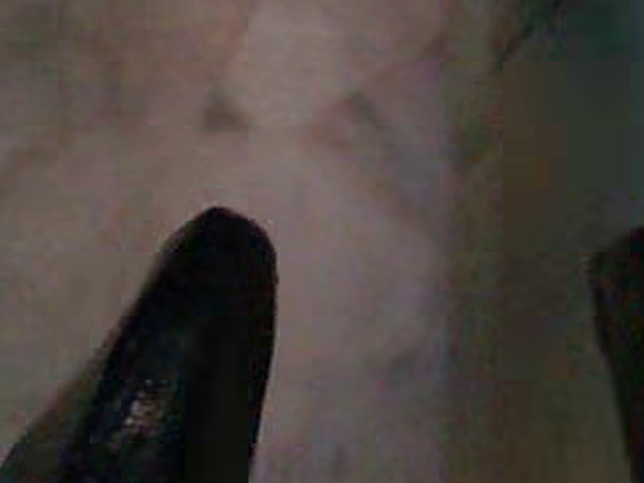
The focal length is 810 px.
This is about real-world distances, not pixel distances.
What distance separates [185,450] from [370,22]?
0.862 metres

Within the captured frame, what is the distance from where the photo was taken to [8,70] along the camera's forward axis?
81.2 centimetres

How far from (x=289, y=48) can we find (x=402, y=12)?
0.145 metres

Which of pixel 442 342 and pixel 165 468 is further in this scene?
pixel 442 342

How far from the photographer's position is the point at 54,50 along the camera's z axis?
0.821 metres

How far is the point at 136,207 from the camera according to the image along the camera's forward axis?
0.775 meters

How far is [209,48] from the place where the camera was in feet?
2.741

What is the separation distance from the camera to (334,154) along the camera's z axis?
32.27 inches

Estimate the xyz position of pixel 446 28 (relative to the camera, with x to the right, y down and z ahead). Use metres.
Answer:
(0.142, -0.243, 0.904)

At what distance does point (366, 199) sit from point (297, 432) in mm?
236

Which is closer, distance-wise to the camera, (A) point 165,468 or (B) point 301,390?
(A) point 165,468

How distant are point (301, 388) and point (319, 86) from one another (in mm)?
313

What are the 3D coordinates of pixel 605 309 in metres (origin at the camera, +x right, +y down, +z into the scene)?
(0.036, 0.009, 0.100)

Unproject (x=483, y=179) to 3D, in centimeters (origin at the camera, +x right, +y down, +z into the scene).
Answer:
(17.3, -6.6, 84.7)

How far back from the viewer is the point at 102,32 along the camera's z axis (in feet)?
2.722

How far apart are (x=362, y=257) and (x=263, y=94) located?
0.198 m

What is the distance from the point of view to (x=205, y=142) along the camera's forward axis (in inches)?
31.50

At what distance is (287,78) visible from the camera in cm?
83.9

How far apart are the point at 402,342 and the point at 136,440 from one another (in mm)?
732

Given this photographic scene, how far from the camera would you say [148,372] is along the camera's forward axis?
0.215 ft
